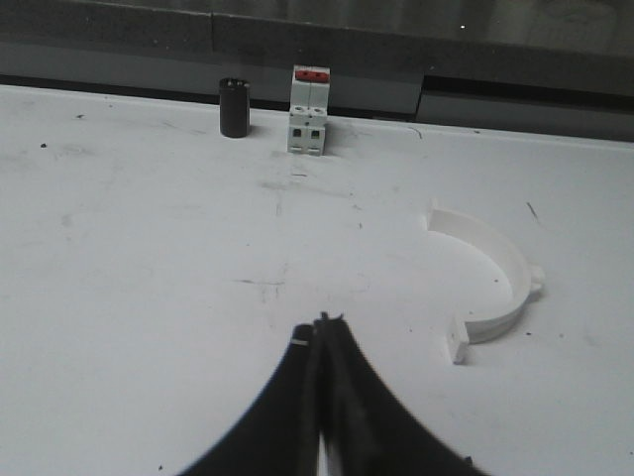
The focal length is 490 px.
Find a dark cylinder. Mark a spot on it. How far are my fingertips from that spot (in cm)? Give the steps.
Where the fingertips would meet: at (326, 360), depth ≈ 11.7 cm
Dark cylinder: at (234, 89), depth ≈ 46.7 cm
Forward = object depth - fingertip depth = 46.7 - 11.7 = 35.0 cm
Right of the fingertips ≈ -7.9 cm
Down from the fingertips ≈ -16.2 cm
Straight-line distance = sqrt(forward^2 + right^2 + down^2) = sqrt(35.0^2 + (-7.9)^2 + (-16.2)^2) = 39.4 cm
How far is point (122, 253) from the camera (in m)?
0.347
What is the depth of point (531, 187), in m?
0.471
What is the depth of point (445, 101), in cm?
55.4
